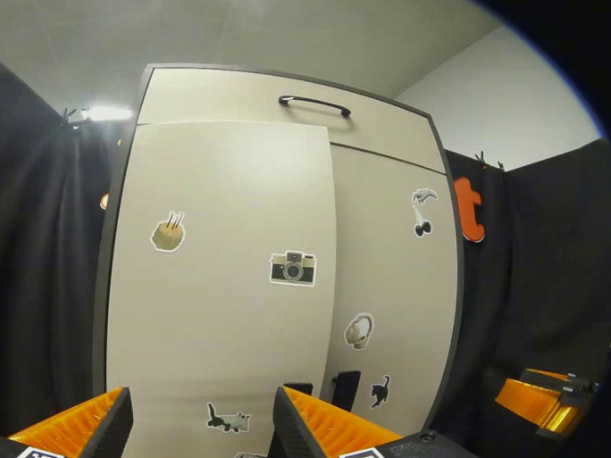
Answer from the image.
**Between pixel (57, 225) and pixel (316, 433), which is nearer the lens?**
Pixel (316, 433)

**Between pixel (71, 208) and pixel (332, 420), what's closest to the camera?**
Pixel (332, 420)

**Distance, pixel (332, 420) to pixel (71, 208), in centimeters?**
71.5 cm

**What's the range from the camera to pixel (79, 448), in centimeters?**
4.6 cm

